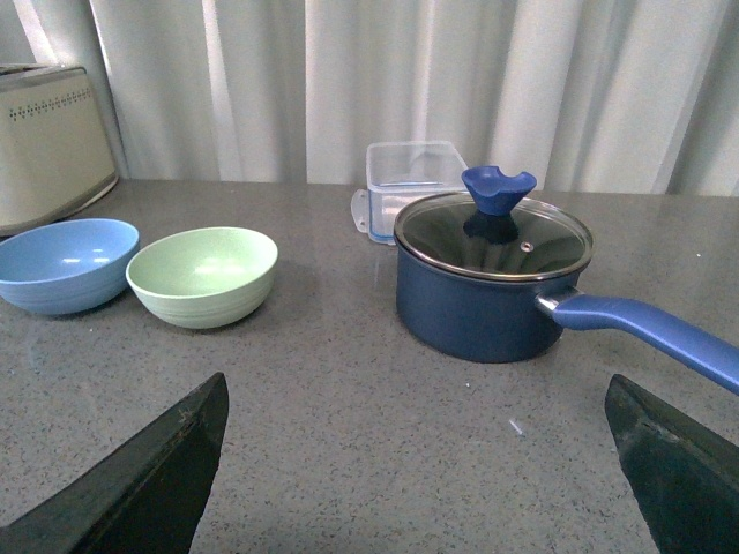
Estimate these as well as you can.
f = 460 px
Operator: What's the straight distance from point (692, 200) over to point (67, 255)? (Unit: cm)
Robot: Around 87.4 cm.
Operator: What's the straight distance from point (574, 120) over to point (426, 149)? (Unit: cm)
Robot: Around 23.1 cm.
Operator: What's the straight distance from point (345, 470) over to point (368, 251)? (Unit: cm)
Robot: Around 31.1 cm.
